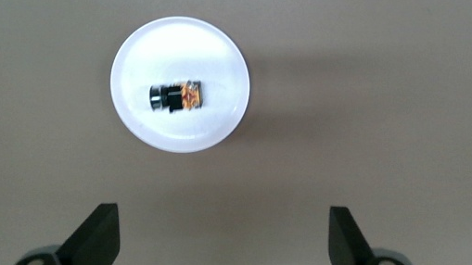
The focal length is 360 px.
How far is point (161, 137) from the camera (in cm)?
50.2
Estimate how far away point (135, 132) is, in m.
0.497
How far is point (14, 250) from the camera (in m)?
0.541
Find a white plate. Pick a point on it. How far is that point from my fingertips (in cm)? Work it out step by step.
Where the fingertips would meet: pixel (227, 215), depth: about 16.4 cm
White plate: pixel (172, 50), depth: about 48.2 cm
Forward = object depth - fingertip depth = 48.2 - 16.4 = 31.8 cm
Right of the fingertips: about -9.4 cm
Down from the fingertips: about -10.6 cm
Straight-line distance = sqrt(forward^2 + right^2 + down^2) = sqrt(31.8^2 + (-9.4)^2 + (-10.6)^2) = 34.8 cm
